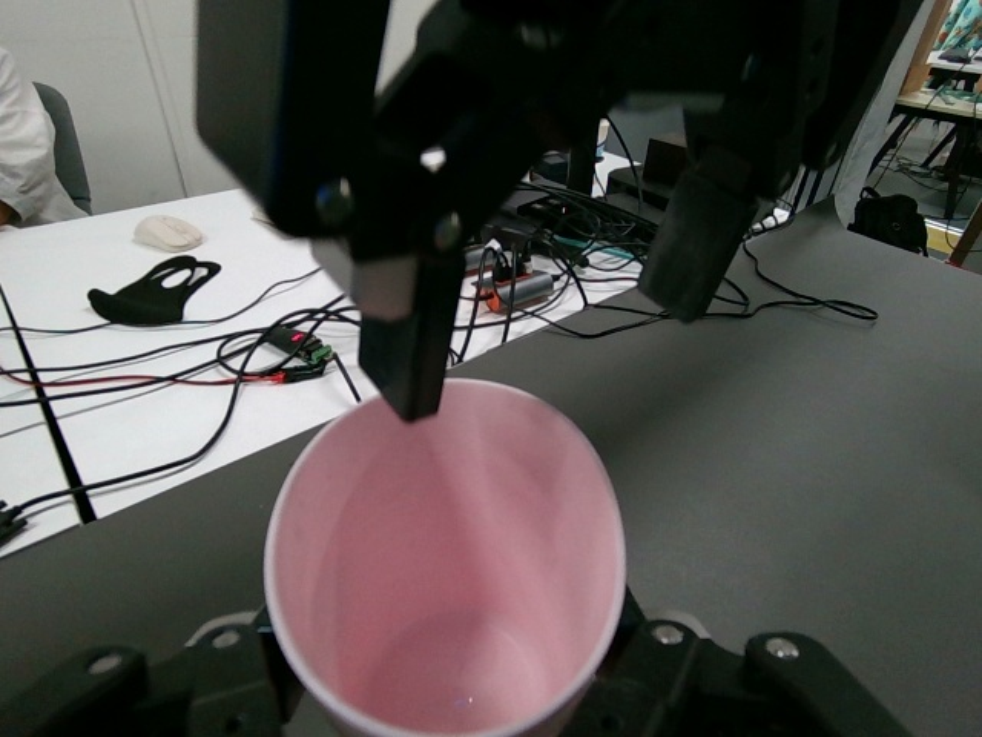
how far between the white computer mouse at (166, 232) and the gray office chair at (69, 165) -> My estimate is 59.9 cm.
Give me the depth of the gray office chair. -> It's 124.7 cm away.
